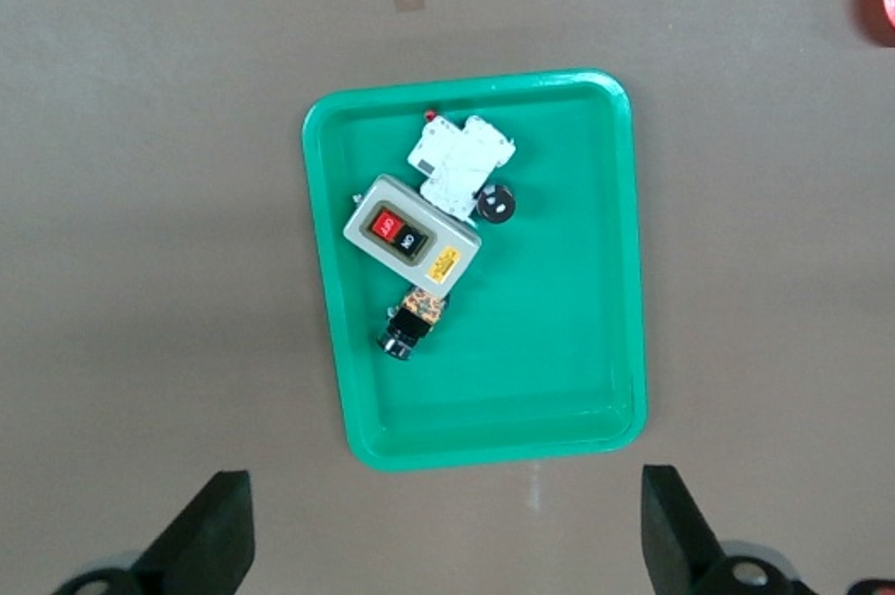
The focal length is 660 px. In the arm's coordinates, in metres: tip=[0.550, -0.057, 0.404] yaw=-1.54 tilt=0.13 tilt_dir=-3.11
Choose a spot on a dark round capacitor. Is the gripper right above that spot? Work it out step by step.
Dark round capacitor: pixel (495, 203)
Where the gripper would land: (478, 212)
Gap right in the image ≈ 0.013 m
Gap up in the image ≈ 0.008 m
Image right, in the arm's axes = (cos(yaw), sin(yaw)) = (cos(-1.54), sin(-1.54)) = (0.031, -1.000)
Image up, in the arm's axes = (-sin(yaw), cos(yaw)) = (1.000, 0.031)
Move = gap right × image right + gap up × image up = 0.013 × (0.031, -1.000) + 0.008 × (1.000, 0.031) = (0.008, -0.013) m
Goal = tip + move = (0.550, -0.057) + (0.008, -0.013) = (0.558, -0.070) m
Length of the move = √(0.008² + (-0.013)²) = 0.015 m
Lined up (within 0.02 m)? 0.015 < 0.02, so yes
